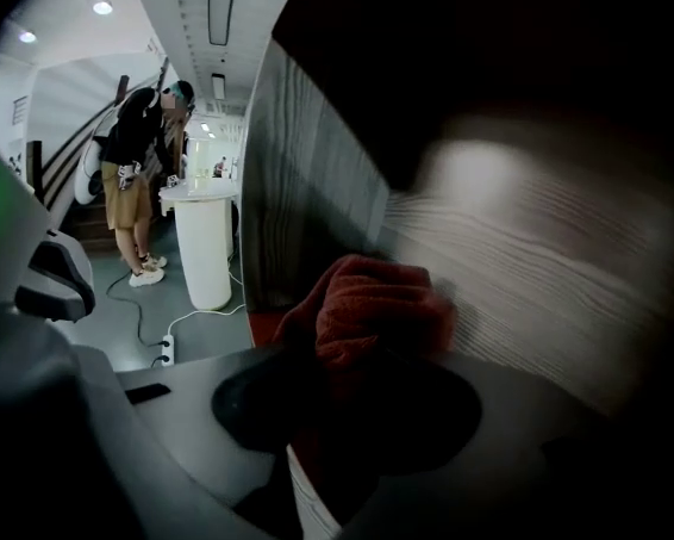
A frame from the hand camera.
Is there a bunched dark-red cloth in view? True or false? True.
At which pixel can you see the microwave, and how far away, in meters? No microwave visible.
